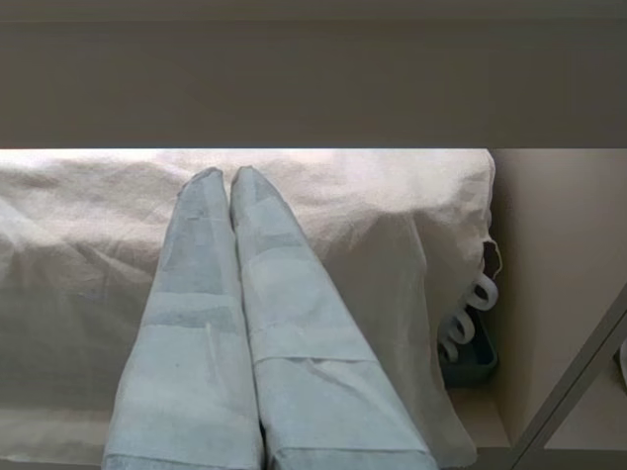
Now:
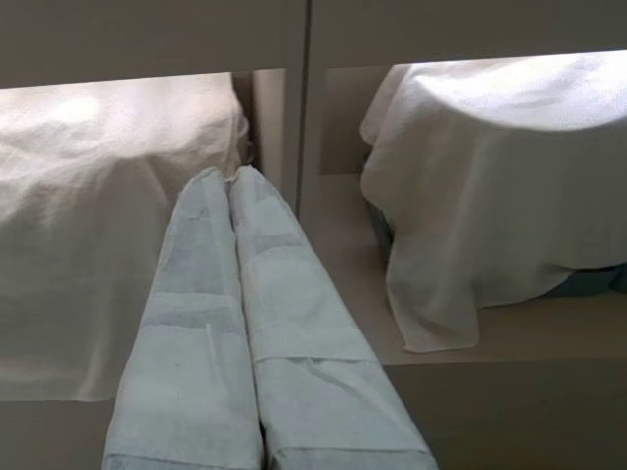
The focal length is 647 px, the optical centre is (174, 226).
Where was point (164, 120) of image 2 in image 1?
[413, 168]
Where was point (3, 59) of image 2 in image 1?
[409, 118]
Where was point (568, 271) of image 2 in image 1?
out of view
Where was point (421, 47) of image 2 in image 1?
out of view
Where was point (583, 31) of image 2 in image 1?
out of view
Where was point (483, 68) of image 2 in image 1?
out of view
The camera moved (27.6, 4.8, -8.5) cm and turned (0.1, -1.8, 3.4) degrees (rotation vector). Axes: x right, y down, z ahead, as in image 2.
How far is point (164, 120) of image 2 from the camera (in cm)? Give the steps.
In image 1: (413, 168)
Lens distortion: small
Corrected for the turn = (413, 168) rotated by (-0.1, 1.8, -3.4) degrees = (432, 154)
Parallax in x = 432 − 164 = 268 px
Pixels from centre = 432 − 174 = 258 px
Depth = (focal length × move right − pixels from centre × move ahead) ÷ parallax = (647 × 27.6 − 258 × (-8.5)) ÷ 268 = (17857.2 − (-2193)) ÷ 268 = 20050.2 ÷ 268 = 74.8 cm
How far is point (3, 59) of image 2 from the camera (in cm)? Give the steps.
In image 1: (409, 118)
Lens distortion: small
Corrected for the turn = (409, 118) rotated by (-0.1, 1.8, -3.4) degrees = (425, 103)
Parallax in x = 425 − 3 = 422 px
Pixels from centre = 425 − 174 = 251 px
Depth = (focal length × move right − pixels from centre × move ahead) ÷ parallax = (647 × 27.6 − 251 × (-8.5)) ÷ 422 = (17857.2 − (-2133.5)) ÷ 422 = 19990.7 ÷ 422 = 47.4 cm
